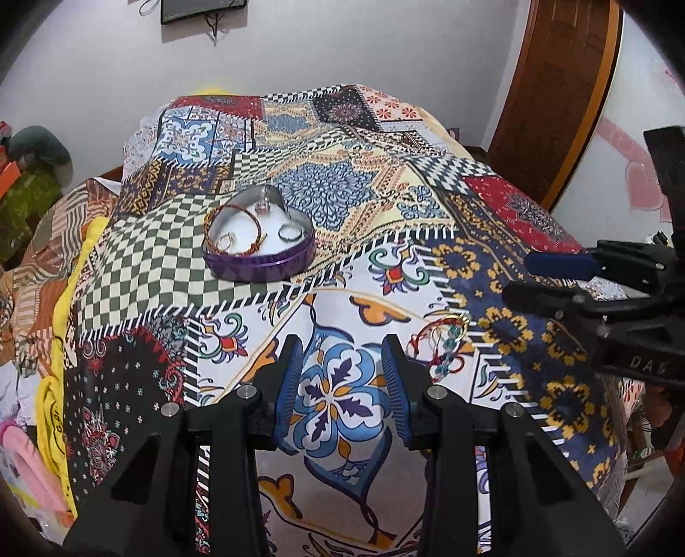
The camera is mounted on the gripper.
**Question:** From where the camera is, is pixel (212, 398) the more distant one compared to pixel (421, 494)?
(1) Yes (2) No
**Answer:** (1) Yes

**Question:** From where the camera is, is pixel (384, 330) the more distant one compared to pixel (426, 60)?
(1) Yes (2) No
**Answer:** (2) No

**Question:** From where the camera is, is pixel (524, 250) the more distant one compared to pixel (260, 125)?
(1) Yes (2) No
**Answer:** (2) No

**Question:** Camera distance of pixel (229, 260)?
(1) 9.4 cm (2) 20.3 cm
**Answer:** (2) 20.3 cm

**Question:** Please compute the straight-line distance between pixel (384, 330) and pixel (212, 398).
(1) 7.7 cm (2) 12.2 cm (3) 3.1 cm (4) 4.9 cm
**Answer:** (2) 12.2 cm

